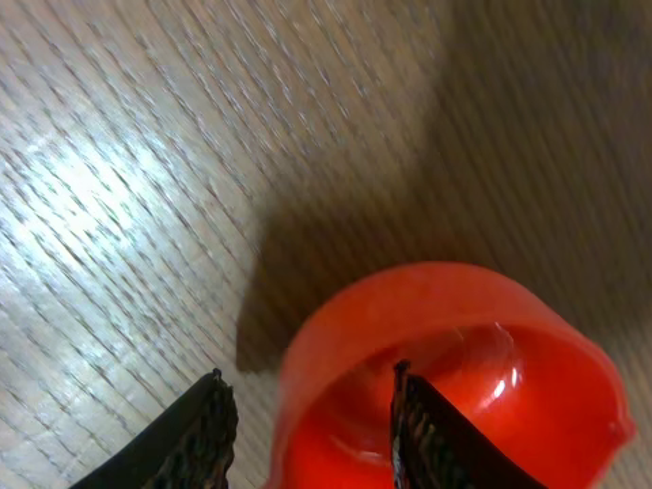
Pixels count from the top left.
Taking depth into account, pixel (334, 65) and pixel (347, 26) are 0.7 cm apart.
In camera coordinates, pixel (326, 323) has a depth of 8.7 cm.
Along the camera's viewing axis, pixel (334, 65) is 8.5 cm out.
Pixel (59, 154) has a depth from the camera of 8.5 cm.
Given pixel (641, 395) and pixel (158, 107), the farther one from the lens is pixel (641, 395).
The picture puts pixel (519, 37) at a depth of 8.7 cm.
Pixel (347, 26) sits 8.3 cm from the camera.
